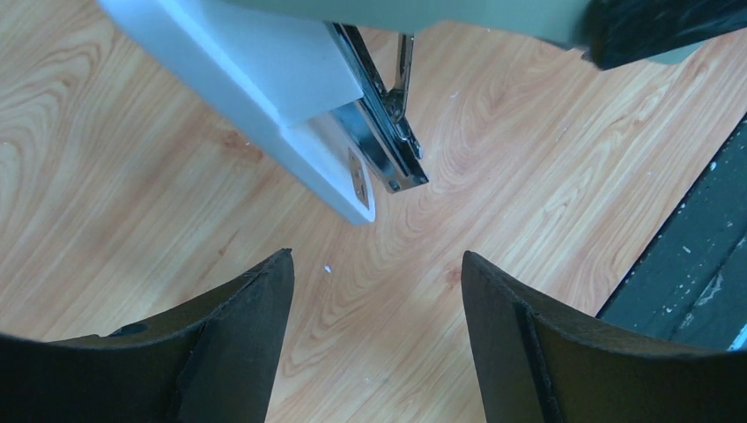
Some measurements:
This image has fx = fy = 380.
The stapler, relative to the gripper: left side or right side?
Should be left.
